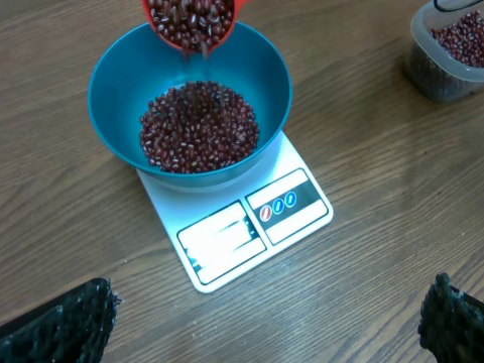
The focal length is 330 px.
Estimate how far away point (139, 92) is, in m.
0.32
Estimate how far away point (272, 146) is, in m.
0.34
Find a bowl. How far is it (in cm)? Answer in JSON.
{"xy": [257, 70], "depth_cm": 32.7}
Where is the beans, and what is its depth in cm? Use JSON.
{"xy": [199, 127], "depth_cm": 31.5}
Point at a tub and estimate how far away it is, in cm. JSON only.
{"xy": [475, 49], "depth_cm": 41.6}
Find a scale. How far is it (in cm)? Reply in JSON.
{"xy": [243, 227], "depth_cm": 31.3}
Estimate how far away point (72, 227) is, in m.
0.32
